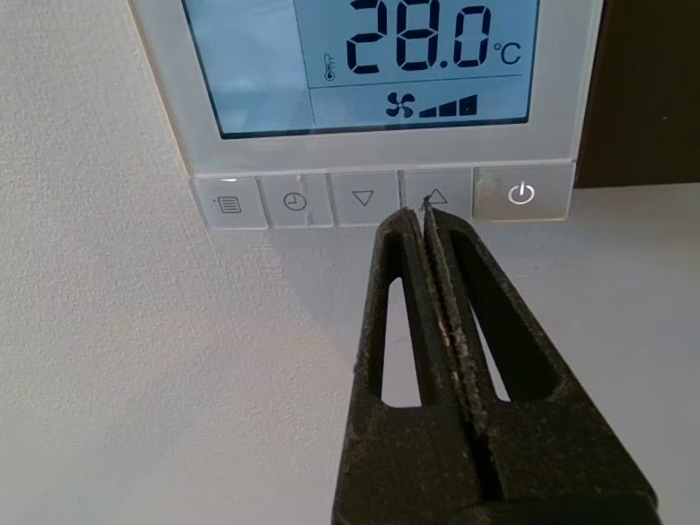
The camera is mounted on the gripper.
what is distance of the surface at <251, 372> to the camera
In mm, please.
195 millimetres.
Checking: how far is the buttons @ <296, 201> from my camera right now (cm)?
12.9 centimetres from the camera.
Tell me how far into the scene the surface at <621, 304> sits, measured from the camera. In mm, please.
Somewhere near 165 millimetres.
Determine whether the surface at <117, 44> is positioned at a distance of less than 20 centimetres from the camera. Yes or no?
yes
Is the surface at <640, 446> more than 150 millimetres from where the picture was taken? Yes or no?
yes
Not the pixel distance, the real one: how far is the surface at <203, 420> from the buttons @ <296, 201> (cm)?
Roughly 12.1 centimetres.
